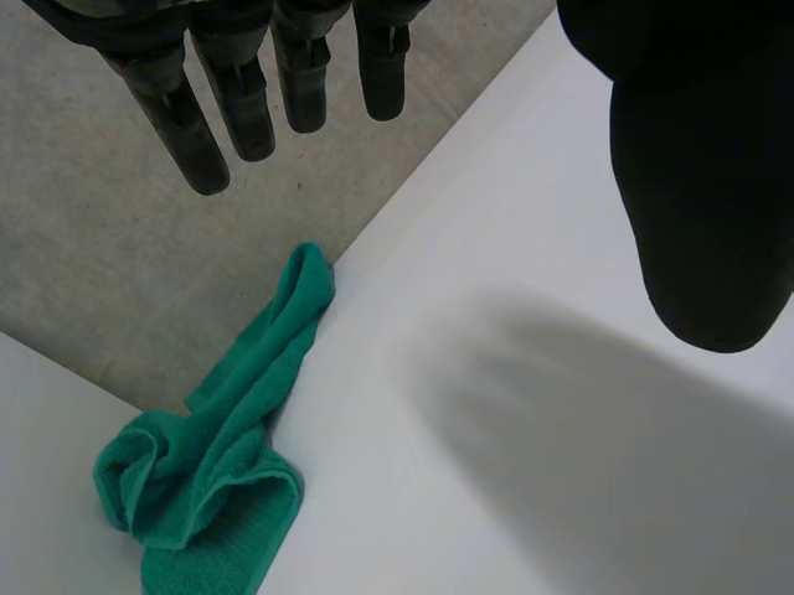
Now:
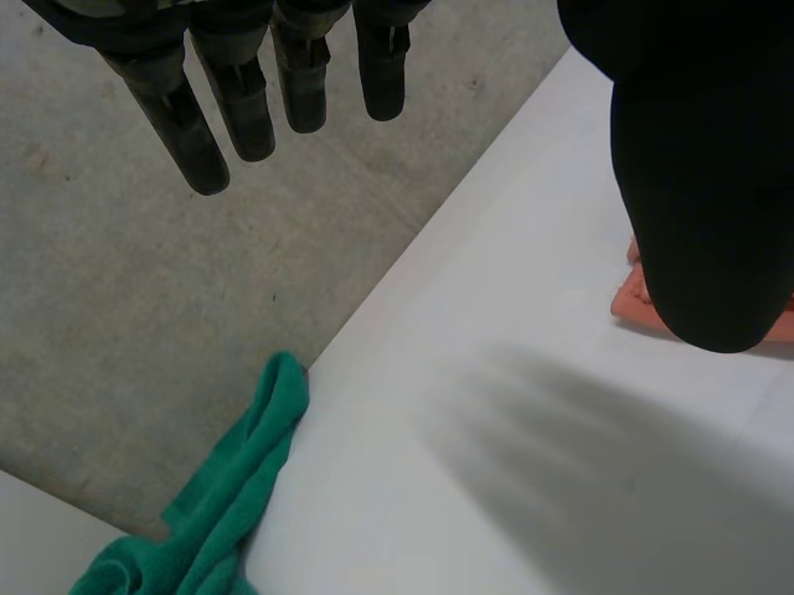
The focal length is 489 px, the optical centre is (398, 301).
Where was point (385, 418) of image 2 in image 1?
[421, 294]
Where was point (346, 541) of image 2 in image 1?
[381, 407]
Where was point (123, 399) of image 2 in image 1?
[144, 284]
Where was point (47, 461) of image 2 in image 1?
[72, 342]
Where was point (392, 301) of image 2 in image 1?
[426, 189]
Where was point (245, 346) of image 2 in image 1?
[268, 236]
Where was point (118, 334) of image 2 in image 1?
[137, 215]
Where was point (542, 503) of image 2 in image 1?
[615, 348]
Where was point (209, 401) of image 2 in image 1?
[231, 291]
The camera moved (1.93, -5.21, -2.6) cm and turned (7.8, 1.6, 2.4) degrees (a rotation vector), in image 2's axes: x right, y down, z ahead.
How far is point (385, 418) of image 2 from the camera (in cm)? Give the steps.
In image 1: (421, 294)
Lens distortion: small
Corrected for the turn = (421, 294) rotated by (-7.8, -1.6, -2.4) degrees = (409, 360)
Parallax in y = 360 − 418 = -58 px
Pixels from centre = 360 − 301 = 59 px
Depth = (focal length × move down − pixels from centre × move ahead) ÷ parallax = (489 × (-5.21) − 59 × (-2.6)) ÷ (-58) = (-2547.69 − (-153.4)) ÷ (-58) = -2394.29 ÷ (-58) = 41.3 cm
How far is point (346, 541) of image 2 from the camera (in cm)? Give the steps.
In image 1: (381, 407)
Lens distortion: small
Corrected for the turn = (381, 407) rotated by (-7.8, -1.6, -2.4) degrees = (372, 480)
Parallax in y = 480 − 541 = -61 px
Pixels from centre = 480 − 301 = 179 px
Depth = (focal length × move down − pixels from centre × move ahead) ÷ parallax = (489 × (-5.21) − 179 × (-2.6)) ÷ (-61) = (-2547.69 − (-465.4)) ÷ (-61) = -2082.29 ÷ (-61) = 34.1 cm
